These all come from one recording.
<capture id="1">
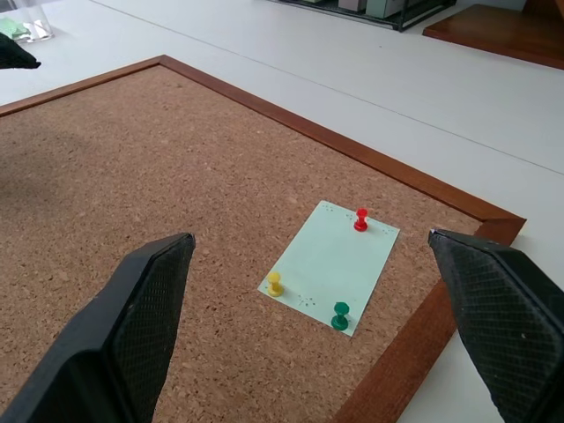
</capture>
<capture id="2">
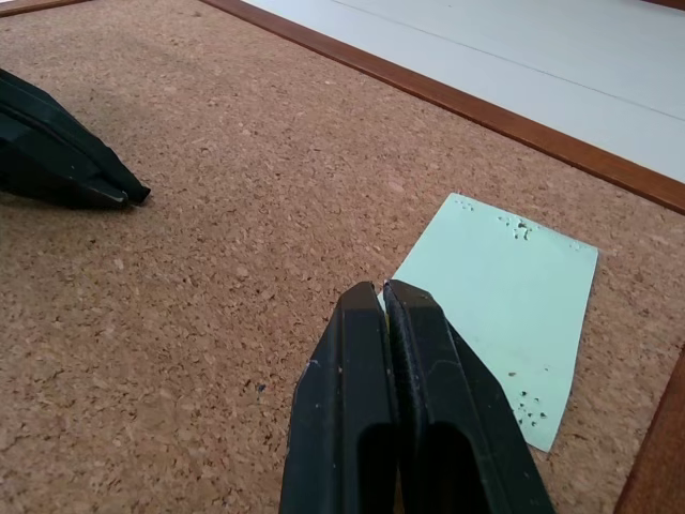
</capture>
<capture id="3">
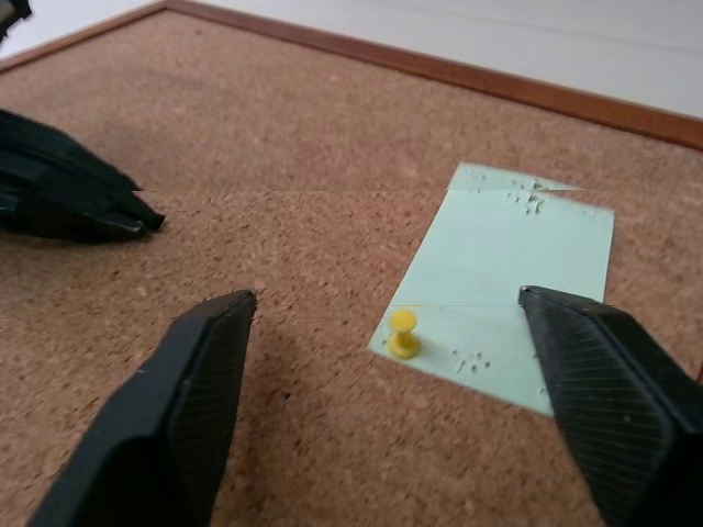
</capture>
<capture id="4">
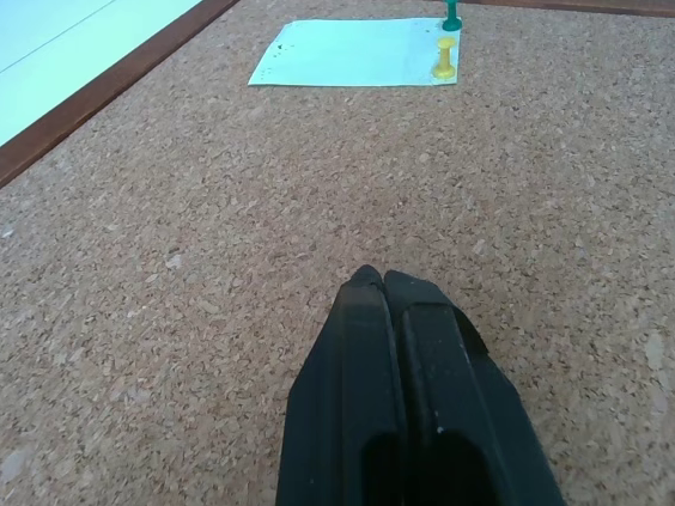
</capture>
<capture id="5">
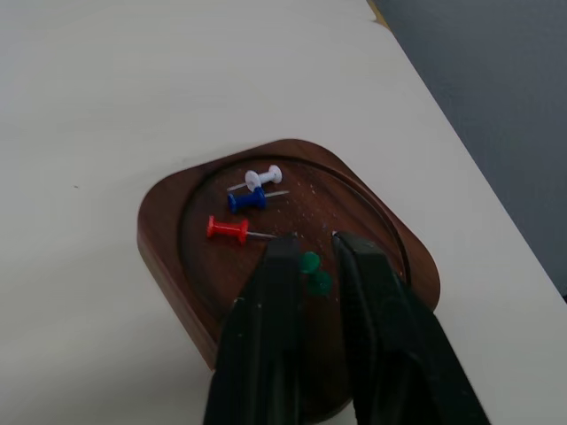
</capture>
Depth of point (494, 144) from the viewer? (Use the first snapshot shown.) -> The distance from the camera to point (494, 144) is 282 millimetres.
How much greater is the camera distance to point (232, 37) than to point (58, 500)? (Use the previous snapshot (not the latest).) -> How much farther point (232, 37) is than point (58, 500) from the camera: 115 millimetres.
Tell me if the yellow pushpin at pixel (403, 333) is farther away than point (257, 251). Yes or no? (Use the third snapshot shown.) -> No
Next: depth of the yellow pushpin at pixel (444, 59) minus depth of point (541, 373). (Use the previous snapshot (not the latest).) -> With point (541, 373) set to zero depth, the yellow pushpin at pixel (444, 59) sits at 75 millimetres.
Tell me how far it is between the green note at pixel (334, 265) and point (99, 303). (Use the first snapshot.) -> From the green note at pixel (334, 265) to point (99, 303) it is 134 millimetres.
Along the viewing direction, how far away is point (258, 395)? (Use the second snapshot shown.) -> From the lens, point (258, 395) is about 96 millimetres away.
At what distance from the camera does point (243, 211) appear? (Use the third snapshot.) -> Looking through the camera, point (243, 211) is about 148 millimetres away.
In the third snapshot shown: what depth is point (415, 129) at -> The distance between the camera and point (415, 129) comes out to 173 millimetres.
